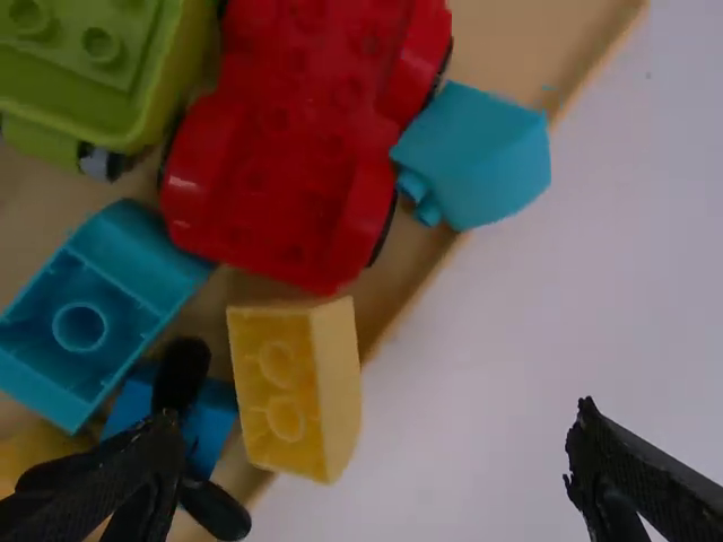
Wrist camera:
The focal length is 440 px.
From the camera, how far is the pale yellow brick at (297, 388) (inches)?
4.7 inches
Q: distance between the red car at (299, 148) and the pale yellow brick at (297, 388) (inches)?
2.5 inches
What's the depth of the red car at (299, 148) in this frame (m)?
0.115 meters
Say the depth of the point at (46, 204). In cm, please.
12.9 centimeters
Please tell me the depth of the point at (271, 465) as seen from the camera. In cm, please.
12.4 centimeters
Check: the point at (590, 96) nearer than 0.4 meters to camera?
Yes
